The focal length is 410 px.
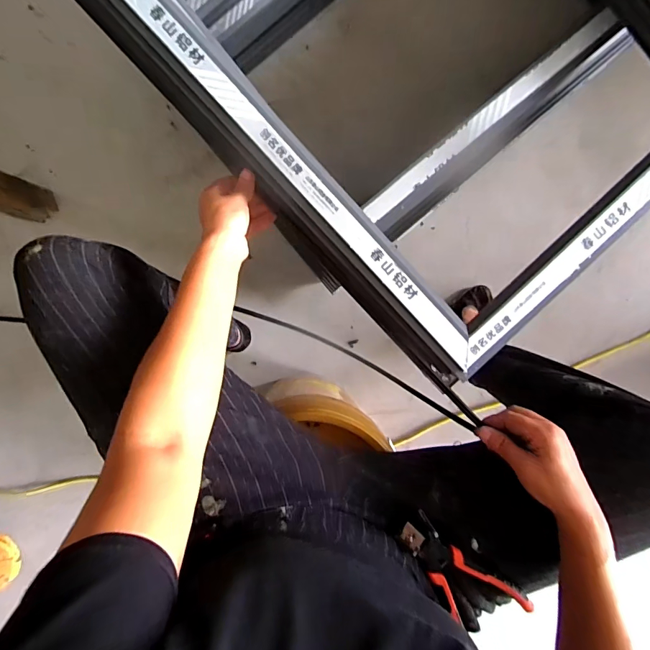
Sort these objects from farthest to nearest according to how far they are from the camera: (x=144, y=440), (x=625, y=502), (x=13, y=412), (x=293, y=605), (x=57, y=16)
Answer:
(x=13, y=412)
(x=57, y=16)
(x=625, y=502)
(x=144, y=440)
(x=293, y=605)

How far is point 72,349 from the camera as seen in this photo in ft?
1.428

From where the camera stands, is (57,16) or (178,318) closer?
(178,318)

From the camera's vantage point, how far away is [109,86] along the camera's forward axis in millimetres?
859

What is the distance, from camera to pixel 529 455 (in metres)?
0.426

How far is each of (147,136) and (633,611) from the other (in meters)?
1.815

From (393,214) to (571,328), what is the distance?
2.526 ft

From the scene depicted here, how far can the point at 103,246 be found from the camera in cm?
49.7

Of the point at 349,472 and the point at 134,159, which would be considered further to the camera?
the point at 134,159

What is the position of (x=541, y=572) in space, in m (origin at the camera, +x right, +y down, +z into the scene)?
(0.238, 0.272, 0.454)

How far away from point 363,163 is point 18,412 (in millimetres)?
983

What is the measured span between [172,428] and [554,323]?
3.384 ft

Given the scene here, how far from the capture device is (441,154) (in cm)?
53.7

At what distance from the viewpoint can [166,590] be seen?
25.5 centimetres

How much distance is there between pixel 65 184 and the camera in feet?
2.987

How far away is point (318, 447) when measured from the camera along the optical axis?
0.491 meters

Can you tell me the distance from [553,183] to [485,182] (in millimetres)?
211

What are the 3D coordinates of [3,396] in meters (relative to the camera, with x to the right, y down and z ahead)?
(-0.737, 0.164, 0.949)

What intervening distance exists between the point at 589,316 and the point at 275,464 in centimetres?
94.0

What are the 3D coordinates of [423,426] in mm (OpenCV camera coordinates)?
(226, 233, 953)

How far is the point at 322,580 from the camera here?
30.5 centimetres

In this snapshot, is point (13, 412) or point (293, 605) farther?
point (13, 412)

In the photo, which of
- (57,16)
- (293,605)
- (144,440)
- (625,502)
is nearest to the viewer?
(293,605)
